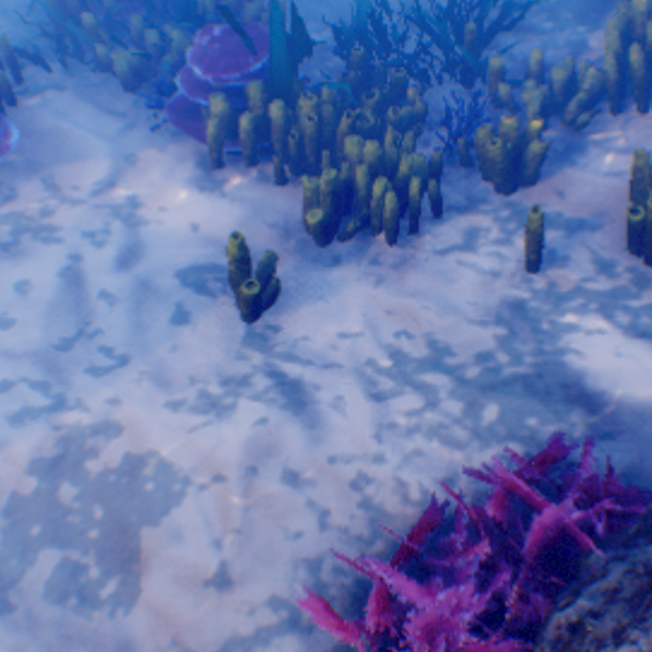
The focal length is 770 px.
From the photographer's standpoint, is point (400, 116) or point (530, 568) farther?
point (400, 116)

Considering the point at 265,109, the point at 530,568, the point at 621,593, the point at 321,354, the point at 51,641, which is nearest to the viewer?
the point at 621,593

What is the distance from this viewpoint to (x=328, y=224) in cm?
624

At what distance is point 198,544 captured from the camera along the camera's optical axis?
4.59 metres

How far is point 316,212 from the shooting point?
6154 mm

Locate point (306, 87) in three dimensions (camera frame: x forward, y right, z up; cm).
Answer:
(782, -15, 237)

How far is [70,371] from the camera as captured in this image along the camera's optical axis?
5.54m

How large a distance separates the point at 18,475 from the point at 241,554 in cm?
156

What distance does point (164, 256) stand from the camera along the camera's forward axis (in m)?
6.36

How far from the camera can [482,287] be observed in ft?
19.2

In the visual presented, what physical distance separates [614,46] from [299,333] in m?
3.94

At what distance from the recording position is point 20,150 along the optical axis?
756cm

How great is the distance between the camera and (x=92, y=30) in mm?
8161

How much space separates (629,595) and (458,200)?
4.18 metres

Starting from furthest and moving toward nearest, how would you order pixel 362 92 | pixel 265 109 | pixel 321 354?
pixel 362 92
pixel 265 109
pixel 321 354

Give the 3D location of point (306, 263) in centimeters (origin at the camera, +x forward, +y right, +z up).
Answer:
(626, -12, 49)

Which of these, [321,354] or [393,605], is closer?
[393,605]

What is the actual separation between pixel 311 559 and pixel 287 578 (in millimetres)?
175

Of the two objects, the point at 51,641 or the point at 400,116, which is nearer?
the point at 51,641

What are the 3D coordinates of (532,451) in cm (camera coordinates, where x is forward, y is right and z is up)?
(477, 133, -80)

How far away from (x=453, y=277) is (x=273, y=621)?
2961 mm

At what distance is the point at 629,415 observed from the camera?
4.80 m

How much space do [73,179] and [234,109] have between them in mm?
1579
